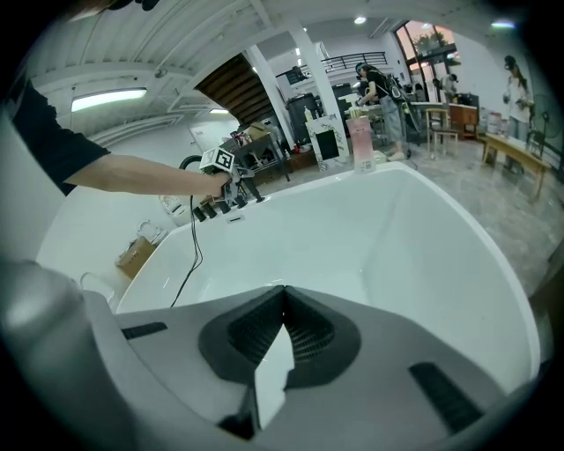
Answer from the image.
What's the distance to pixel (279,256) from the camera position in millimetres? Format: JSON
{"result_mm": 651}
What depth does the camera see pixel (169,161) at in millimetres? Format: JSON
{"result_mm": 2463}
At what distance from the camera does pixel (219,200) appear in millimetres? Format: JSON
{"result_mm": 426}
What's the depth of pixel (201,235) in this frame in millimetres? Format: JSON
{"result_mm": 707}
I want to know how far pixel (315,159) is from the camera. Answer in millimetres. Format: JSON
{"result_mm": 2317}
I need the actual distance from pixel (169,161) to pixel (234,241), not the on-screen one. Answer in millimetres. Format: JSON
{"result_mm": 3499}
